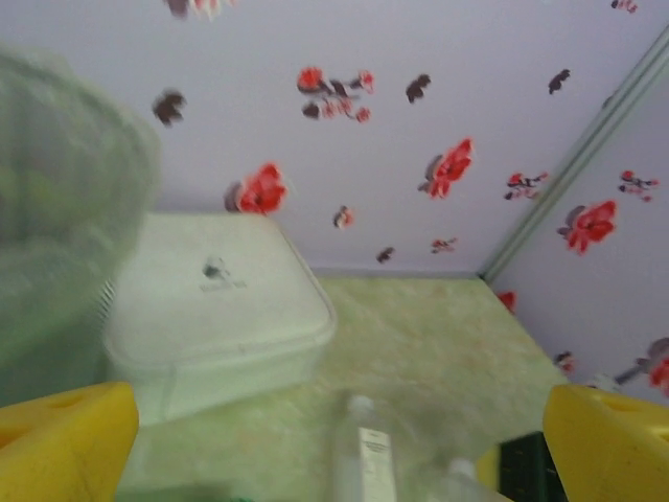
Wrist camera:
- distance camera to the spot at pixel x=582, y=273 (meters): 0.795
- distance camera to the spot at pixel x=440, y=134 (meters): 0.651
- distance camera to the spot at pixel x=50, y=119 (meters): 0.290
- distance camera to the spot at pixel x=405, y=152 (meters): 0.646
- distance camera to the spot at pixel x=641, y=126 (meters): 0.722
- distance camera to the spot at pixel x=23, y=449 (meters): 0.062
